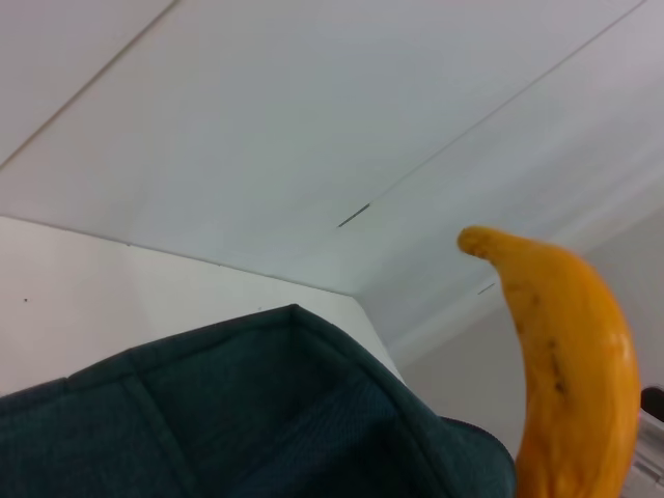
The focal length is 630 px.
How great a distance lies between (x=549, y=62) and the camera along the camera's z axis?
1.879ft

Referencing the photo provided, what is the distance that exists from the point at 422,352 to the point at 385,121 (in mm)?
1029

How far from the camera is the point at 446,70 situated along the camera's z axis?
507 mm

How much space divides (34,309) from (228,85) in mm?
185

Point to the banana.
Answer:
(572, 362)

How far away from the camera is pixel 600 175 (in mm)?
942

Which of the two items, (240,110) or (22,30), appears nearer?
(22,30)

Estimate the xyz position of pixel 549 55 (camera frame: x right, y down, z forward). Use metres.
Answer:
(0.197, -0.173, 0.561)

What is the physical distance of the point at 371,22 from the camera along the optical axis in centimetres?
41.9

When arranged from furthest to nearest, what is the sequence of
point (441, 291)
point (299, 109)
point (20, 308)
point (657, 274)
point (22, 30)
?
1. point (657, 274)
2. point (441, 291)
3. point (299, 109)
4. point (20, 308)
5. point (22, 30)

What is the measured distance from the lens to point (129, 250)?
520 mm

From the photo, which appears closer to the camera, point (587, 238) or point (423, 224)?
point (423, 224)

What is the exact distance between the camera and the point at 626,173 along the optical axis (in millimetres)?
990

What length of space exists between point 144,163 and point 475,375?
3.865 ft

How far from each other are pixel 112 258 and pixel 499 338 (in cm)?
112.1

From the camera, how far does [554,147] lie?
759 millimetres

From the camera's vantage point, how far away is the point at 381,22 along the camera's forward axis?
0.42 metres

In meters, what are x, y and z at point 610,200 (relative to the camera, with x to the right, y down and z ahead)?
(0.486, -0.087, 1.089)
